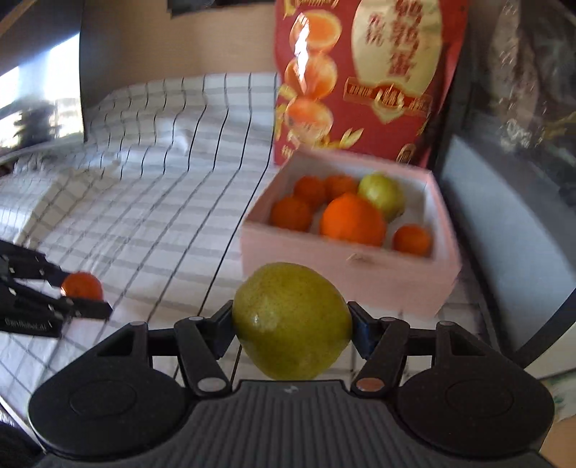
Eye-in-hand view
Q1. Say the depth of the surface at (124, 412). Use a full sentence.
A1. The estimated depth of the surface at (124, 412) from the camera is 41mm.

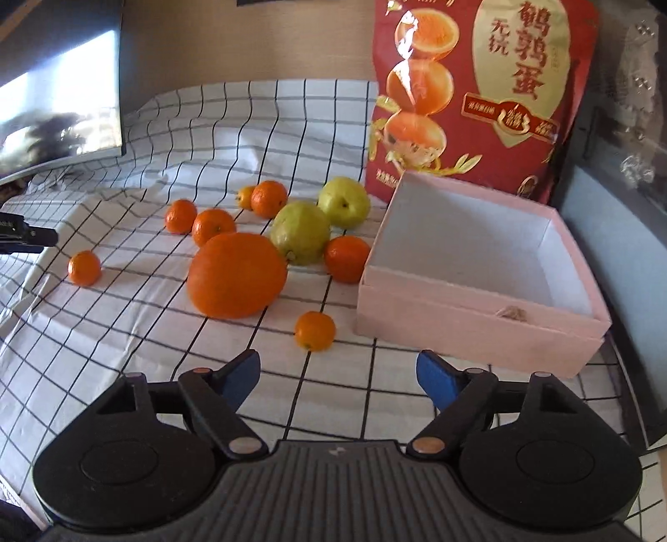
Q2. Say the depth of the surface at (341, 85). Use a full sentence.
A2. The estimated depth of the surface at (341, 85) from the camera is 395mm.

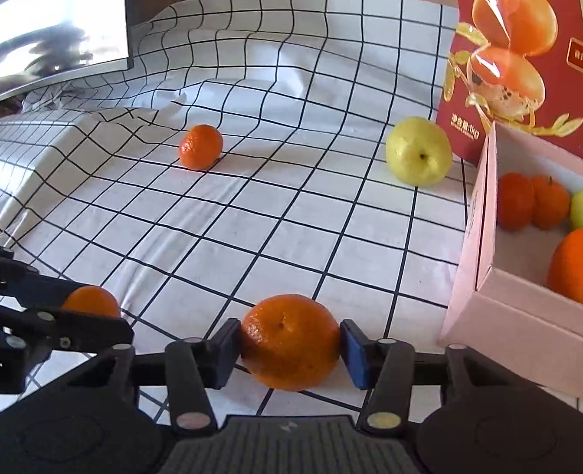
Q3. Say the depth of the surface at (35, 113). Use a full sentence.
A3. The estimated depth of the surface at (35, 113) from the camera is 399mm.

